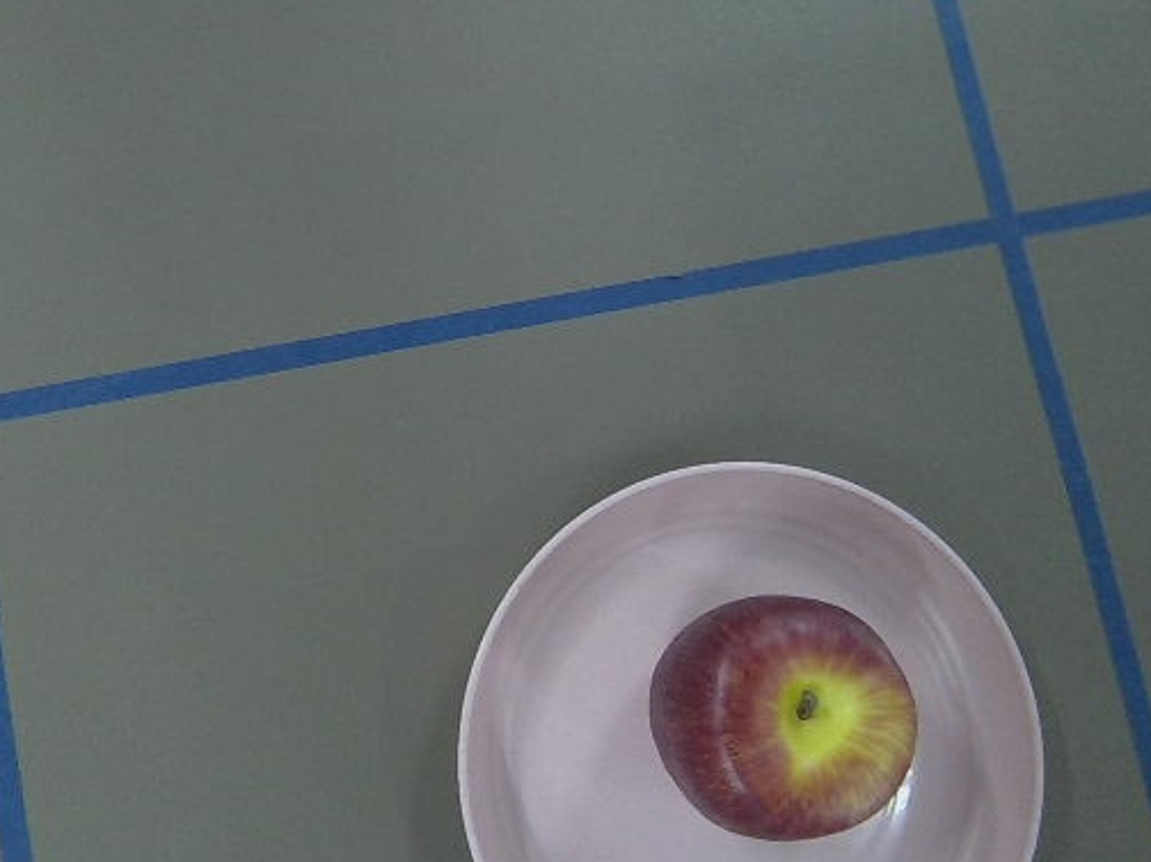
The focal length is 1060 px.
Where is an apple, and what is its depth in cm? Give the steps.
Position in the image: (783, 725)
Edge pixels: (651, 717), (916, 717)
Span in pixels = 916 - 651 = 265 px
Actual span ≈ 8.0 cm
Distance from the camera = focal length · actual span / span in pixels = 1060 · 8.0 / 265 = 32.0 cm
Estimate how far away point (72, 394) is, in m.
0.387
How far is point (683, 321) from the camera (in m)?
0.404
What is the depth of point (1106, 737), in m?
0.390
